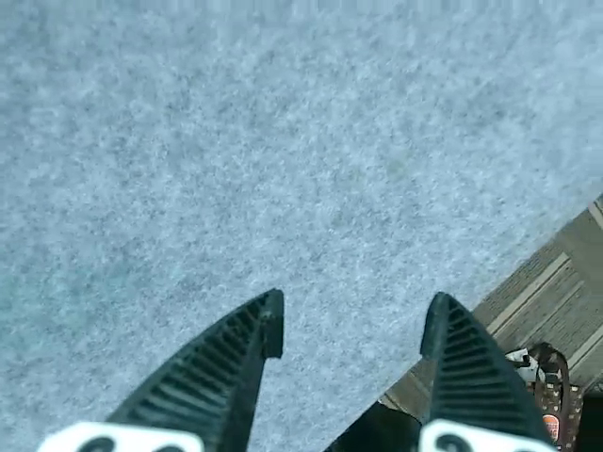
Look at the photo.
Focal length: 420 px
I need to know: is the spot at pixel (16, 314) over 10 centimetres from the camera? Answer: Yes.
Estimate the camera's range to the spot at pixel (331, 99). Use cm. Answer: 21.0 centimetres.
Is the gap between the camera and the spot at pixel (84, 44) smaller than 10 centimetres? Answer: No.
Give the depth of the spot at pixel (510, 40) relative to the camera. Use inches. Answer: 8.9 inches.
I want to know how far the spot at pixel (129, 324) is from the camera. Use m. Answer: 0.203 metres.
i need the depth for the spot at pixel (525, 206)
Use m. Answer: 0.239 metres.
